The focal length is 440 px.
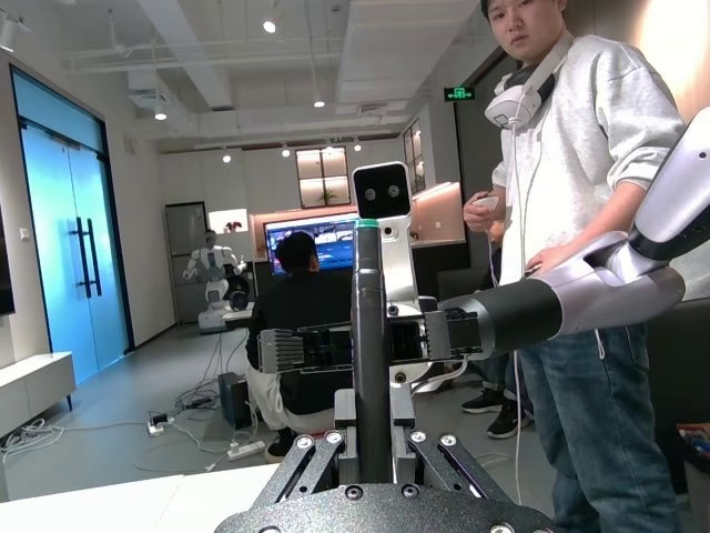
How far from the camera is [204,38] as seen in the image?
435.6 cm

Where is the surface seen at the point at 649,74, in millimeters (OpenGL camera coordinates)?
(516, 340, -754)

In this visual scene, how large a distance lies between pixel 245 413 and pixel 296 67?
3947 mm

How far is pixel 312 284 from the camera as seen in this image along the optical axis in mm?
1761

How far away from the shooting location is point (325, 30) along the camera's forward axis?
171.58 inches

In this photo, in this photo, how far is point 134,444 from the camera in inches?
107.65

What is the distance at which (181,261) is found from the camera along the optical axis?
20.395ft

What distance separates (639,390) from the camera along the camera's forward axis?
0.872 m

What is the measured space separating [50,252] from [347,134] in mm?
4161

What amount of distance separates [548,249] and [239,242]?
5.913 m

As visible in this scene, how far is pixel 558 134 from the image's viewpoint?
85.8 centimetres

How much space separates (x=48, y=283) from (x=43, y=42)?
2.177m

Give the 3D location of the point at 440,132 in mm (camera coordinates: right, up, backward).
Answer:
(1028, 1619, -5156)

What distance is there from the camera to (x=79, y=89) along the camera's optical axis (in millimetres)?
4396

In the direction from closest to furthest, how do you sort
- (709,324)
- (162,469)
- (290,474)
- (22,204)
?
1. (290,474)
2. (709,324)
3. (162,469)
4. (22,204)

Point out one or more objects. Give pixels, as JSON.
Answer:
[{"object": "lit screen", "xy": [316, 238]}]

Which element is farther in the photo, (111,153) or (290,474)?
(111,153)

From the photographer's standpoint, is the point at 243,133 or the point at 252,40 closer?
the point at 252,40
